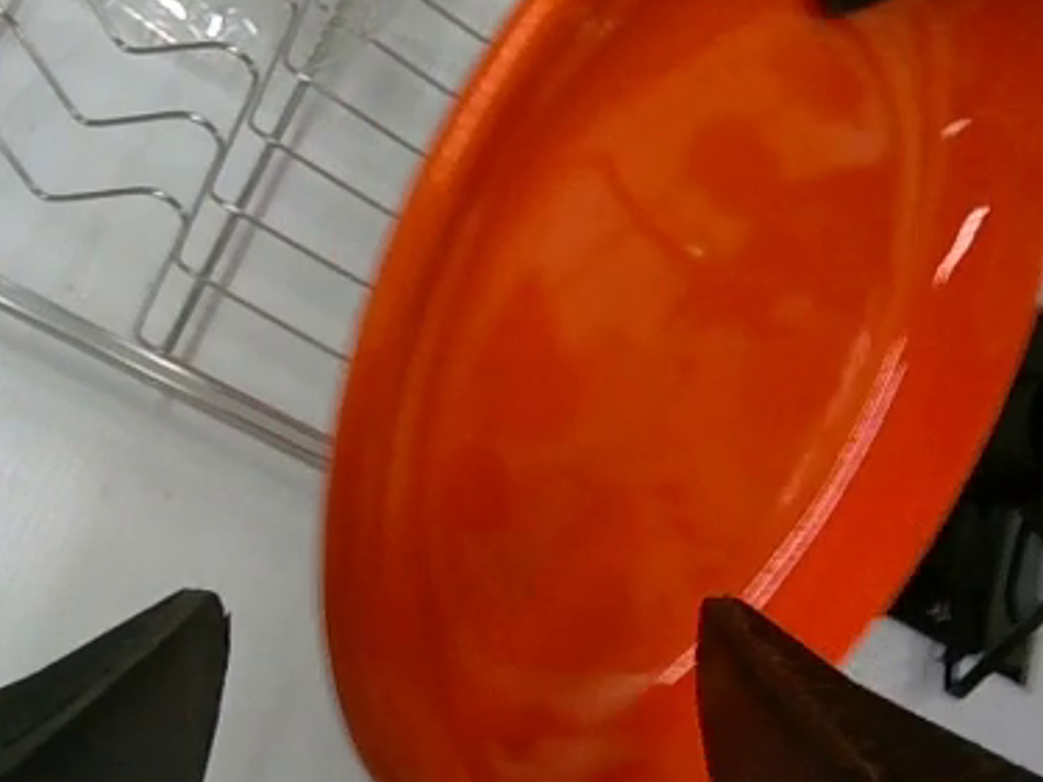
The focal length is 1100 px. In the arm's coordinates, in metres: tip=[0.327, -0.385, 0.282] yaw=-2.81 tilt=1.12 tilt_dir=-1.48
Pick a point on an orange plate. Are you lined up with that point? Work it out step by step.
Orange plate: at (696, 326)
Spot straight below the gripper: (454, 620)
Offset right in the picture ≈ 0.040 m
Offset up in the picture ≈ 0.048 m
Picture right, in the arm's axes = (cos(yaw), sin(yaw)) = (cos(-2.81), sin(-2.81)) = (-0.946, -0.326)
Picture up, in the arm's axes = (-sin(yaw), cos(yaw)) = (0.326, -0.946)
Move = offset right · picture right + offset up · picture up = 0.040 · (-0.946, -0.326) + 0.048 · (0.326, -0.946) = (-0.022, -0.058) m
Target = tip + move = (0.327, -0.385) + (-0.022, -0.058) = (0.305, -0.443) m
Distance to move = √((-0.022)² + (-0.058)²) = 0.062 m
Lined up (within 0.02 m)? 0.062 ≥ 0.02, so no
